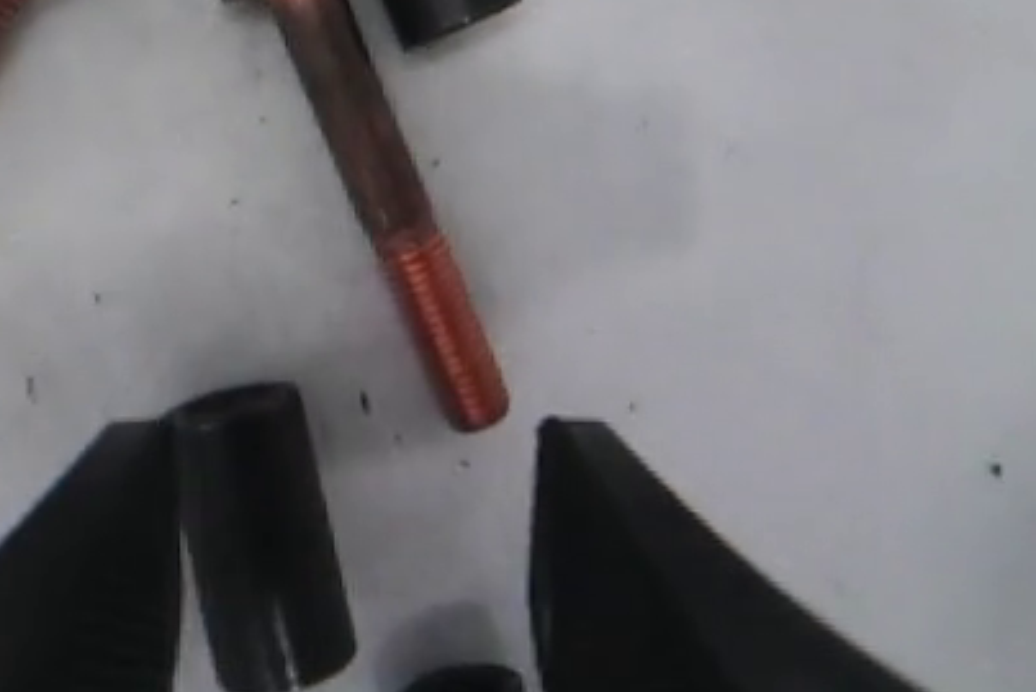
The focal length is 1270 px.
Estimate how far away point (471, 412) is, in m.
0.16
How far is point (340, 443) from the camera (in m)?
0.17
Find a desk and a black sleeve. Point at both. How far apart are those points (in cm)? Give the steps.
Desk: pixel (857, 253), depth: about 19.1 cm
Black sleeve: pixel (260, 538), depth: about 14.7 cm
Gap across the image: about 9.1 cm
Depth gap = 19.1 - 14.7 = 4.4 cm
Straight-line distance = sqrt(gap across the image^2 + depth gap^2) = sqrt(9.1^2 + 4.4^2) = 10.1 cm
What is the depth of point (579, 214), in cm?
17.8
